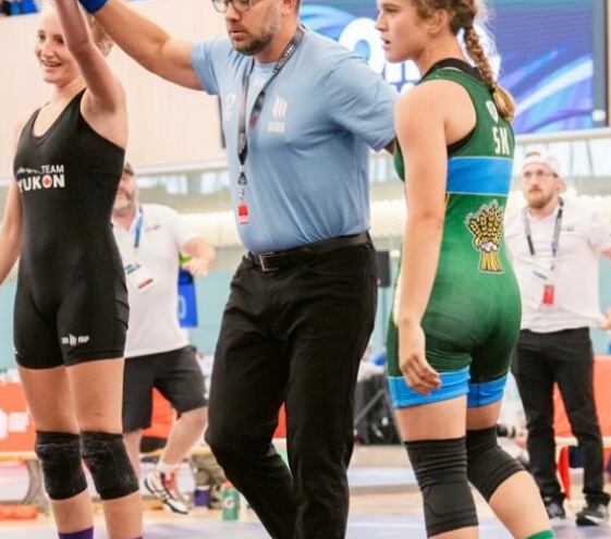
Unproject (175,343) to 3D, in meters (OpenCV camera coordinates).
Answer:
(-0.73, 0.42, 10.17)

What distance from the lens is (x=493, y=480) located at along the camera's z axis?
15.3ft

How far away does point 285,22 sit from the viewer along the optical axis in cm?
497

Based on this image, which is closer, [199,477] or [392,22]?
[392,22]

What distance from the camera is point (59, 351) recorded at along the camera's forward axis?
5325 mm

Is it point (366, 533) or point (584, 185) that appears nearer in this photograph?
point (366, 533)

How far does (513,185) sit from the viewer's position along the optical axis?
19.4 meters

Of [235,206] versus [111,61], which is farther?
[111,61]

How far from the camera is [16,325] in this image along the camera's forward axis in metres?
5.35

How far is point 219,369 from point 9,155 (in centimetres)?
1921

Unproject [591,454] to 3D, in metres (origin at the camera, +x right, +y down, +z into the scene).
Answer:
(1.59, 1.03, 9.95)

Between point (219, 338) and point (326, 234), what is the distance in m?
0.52

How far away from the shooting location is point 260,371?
16.3 ft

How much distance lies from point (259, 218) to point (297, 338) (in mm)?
346

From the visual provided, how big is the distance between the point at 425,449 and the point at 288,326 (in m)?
0.70

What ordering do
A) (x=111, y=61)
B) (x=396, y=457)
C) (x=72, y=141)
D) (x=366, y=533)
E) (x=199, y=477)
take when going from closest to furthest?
1. (x=72, y=141)
2. (x=366, y=533)
3. (x=199, y=477)
4. (x=396, y=457)
5. (x=111, y=61)

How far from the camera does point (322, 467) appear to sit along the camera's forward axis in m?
4.89

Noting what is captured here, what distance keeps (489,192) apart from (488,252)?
0.50 ft

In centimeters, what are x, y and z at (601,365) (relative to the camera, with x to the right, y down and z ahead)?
(215, 70, 1306)

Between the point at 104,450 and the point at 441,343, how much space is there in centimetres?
132

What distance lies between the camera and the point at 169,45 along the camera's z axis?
5202mm

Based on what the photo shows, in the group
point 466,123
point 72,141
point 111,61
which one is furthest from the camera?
point 111,61

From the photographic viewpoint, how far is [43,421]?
5380 millimetres
